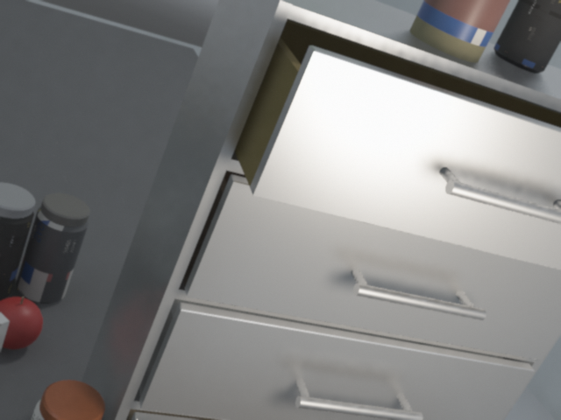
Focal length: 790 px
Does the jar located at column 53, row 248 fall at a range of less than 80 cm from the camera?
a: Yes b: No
b
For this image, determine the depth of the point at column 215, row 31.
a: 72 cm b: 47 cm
a
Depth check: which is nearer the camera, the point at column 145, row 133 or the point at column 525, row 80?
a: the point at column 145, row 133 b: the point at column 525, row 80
b
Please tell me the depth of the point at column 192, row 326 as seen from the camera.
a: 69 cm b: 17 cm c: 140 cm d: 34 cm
a
